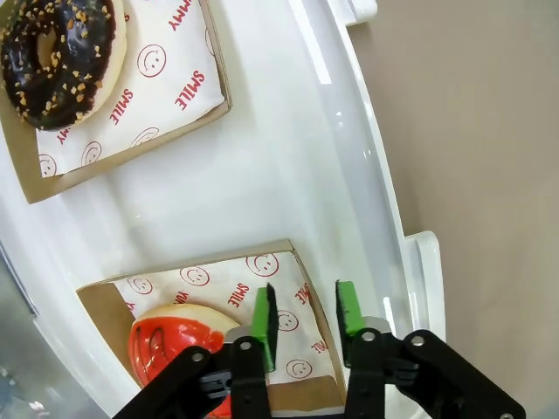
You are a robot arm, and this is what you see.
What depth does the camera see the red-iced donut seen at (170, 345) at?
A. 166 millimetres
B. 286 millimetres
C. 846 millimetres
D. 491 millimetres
A. 166 millimetres
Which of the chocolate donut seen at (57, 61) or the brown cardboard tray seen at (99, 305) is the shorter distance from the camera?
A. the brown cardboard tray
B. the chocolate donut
B. the chocolate donut
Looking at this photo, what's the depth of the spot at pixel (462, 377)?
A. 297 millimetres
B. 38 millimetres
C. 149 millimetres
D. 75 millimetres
D. 75 millimetres
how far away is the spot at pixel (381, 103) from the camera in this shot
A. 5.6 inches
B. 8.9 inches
A. 5.6 inches
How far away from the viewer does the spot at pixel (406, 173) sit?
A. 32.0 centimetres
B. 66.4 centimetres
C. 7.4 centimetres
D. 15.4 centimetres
D. 15.4 centimetres
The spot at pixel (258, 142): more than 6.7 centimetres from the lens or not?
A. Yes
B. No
A. Yes
